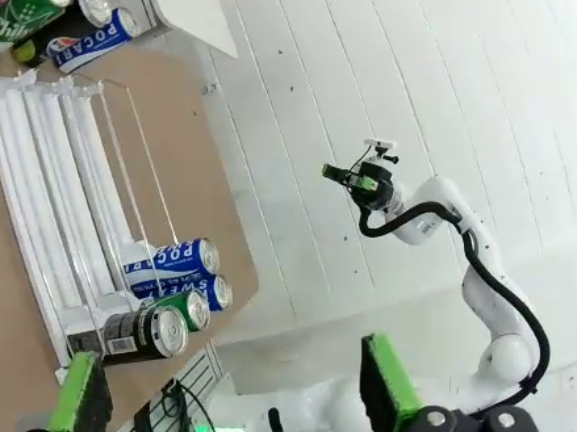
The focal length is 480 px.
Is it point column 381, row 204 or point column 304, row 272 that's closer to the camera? point column 381, row 204
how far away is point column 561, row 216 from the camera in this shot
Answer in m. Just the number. 1.85
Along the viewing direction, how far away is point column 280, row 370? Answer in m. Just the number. 2.20
